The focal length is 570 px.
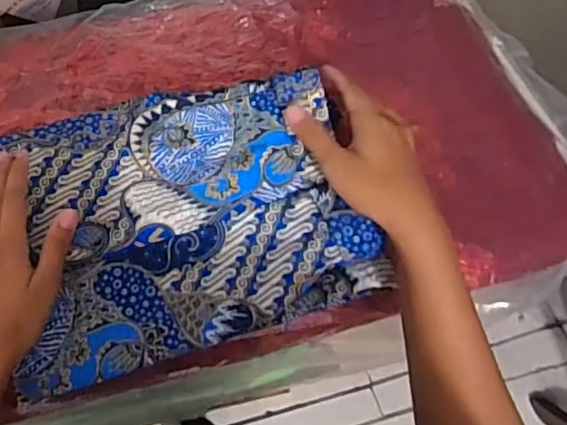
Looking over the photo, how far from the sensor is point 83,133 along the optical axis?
0.44m

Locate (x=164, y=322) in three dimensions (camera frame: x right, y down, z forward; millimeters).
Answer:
(-90, 80, 422)

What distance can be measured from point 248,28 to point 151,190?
20.8cm

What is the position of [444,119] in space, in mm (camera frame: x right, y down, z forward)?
(133, -86, 550)

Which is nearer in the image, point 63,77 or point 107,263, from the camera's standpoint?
point 107,263

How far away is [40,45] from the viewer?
505mm

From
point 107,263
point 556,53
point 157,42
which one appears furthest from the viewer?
point 556,53

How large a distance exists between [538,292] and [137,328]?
1.37 meters

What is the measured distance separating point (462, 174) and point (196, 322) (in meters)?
0.27

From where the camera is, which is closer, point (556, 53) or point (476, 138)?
point (476, 138)

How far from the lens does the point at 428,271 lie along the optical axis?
1.403 feet

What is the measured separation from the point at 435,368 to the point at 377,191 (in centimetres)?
12.6

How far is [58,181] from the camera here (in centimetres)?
42.4

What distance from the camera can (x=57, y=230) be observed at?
38.4 cm

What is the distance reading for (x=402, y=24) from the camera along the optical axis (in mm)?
592

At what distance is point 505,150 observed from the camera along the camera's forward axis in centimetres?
55.0

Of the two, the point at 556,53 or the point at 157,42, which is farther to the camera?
the point at 556,53

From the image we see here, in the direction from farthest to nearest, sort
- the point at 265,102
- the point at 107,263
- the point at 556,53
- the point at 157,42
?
the point at 556,53, the point at 157,42, the point at 265,102, the point at 107,263

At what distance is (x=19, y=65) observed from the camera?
48.6cm

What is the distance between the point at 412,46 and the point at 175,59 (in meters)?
0.23

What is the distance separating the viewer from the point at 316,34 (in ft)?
1.86

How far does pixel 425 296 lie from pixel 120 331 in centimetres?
21.2

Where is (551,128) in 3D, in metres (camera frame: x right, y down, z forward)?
(0.234, -0.083, 0.599)
